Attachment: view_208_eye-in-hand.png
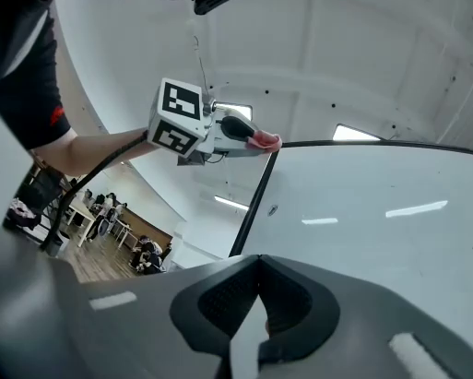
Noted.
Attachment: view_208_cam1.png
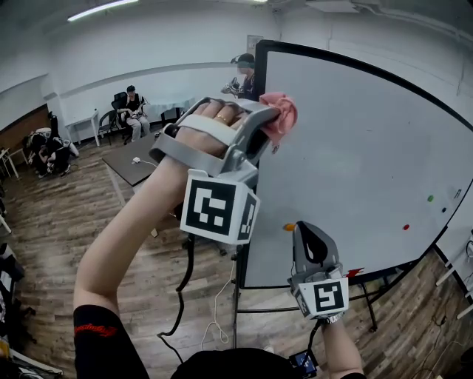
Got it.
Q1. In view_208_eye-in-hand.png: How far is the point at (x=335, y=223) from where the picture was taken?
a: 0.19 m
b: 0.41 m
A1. a

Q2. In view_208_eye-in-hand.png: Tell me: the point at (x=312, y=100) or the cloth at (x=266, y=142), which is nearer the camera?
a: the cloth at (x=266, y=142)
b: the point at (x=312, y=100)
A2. a

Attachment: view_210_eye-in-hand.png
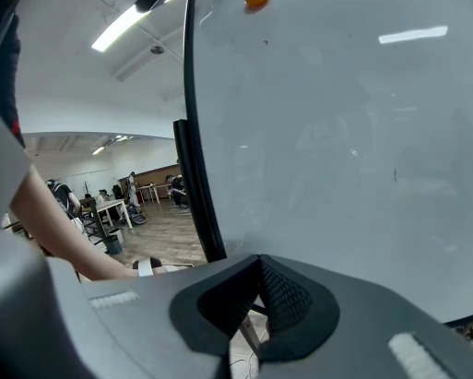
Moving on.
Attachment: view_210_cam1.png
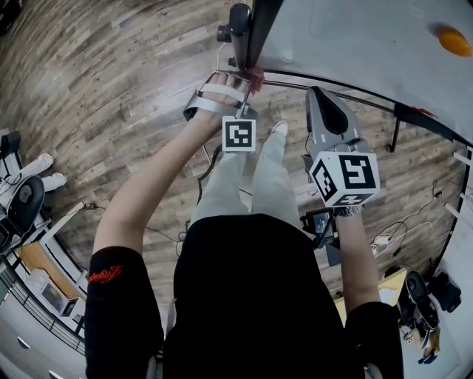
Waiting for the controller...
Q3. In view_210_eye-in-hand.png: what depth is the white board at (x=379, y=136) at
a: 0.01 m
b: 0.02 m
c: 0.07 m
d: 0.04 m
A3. c

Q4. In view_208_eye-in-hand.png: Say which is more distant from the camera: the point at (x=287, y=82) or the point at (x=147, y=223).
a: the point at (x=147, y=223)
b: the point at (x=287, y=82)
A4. a

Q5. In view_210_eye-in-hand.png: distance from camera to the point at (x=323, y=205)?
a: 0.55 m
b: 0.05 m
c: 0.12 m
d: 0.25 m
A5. c

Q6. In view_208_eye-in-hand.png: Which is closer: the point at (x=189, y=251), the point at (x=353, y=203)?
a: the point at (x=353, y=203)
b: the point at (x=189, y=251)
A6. a

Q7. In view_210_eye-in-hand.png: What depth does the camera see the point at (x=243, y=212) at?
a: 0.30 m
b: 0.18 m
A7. b

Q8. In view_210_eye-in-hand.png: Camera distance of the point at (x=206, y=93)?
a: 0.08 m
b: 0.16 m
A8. b

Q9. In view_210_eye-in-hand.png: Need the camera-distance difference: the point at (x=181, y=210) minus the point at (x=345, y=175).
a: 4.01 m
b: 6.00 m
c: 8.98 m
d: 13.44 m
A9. a

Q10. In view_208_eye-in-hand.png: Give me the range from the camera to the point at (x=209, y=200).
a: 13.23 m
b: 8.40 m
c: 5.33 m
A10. c

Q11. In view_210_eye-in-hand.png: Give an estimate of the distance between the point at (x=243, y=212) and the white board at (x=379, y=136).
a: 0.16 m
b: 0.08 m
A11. a

